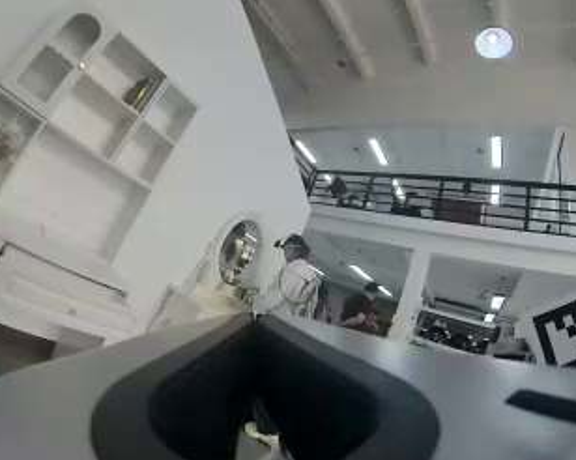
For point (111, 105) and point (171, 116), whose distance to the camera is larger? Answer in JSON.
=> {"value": "point (171, 116)"}
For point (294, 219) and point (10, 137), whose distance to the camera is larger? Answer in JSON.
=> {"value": "point (294, 219)"}
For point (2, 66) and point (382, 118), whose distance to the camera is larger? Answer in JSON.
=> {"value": "point (382, 118)"}
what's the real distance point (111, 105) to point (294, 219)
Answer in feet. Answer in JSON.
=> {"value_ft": 7.2}
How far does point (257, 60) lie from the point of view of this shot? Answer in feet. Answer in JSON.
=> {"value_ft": 7.5}
